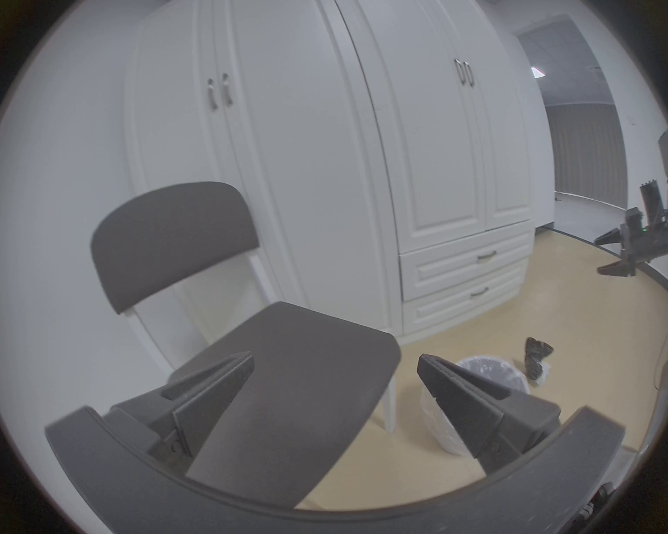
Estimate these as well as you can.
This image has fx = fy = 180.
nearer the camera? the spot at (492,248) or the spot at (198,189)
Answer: spot at (198,189)
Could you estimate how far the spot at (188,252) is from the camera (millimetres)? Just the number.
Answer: 327
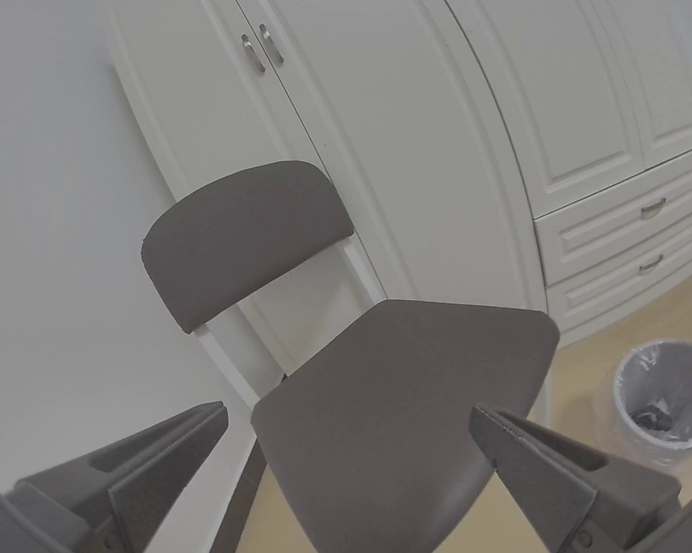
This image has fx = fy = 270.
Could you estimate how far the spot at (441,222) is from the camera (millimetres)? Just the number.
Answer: 582
